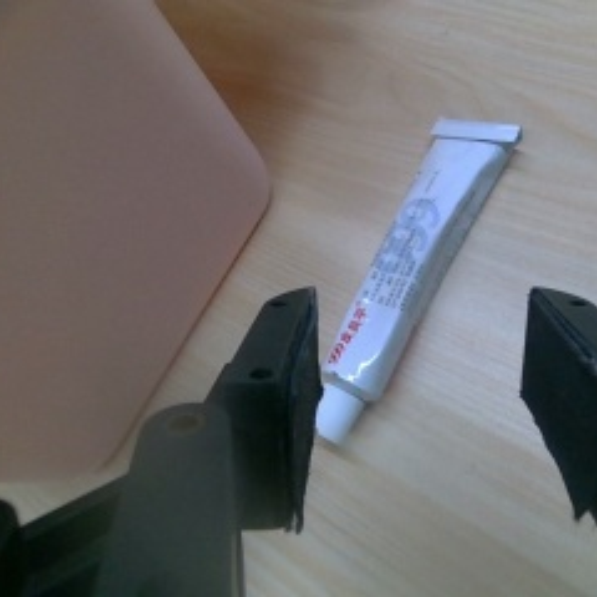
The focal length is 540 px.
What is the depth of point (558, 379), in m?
0.086
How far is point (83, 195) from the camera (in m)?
0.146
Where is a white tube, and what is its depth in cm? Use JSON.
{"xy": [409, 282], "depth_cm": 17.9}
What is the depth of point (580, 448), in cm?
7.9
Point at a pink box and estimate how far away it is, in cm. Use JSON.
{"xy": [23, 235], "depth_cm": 13.6}
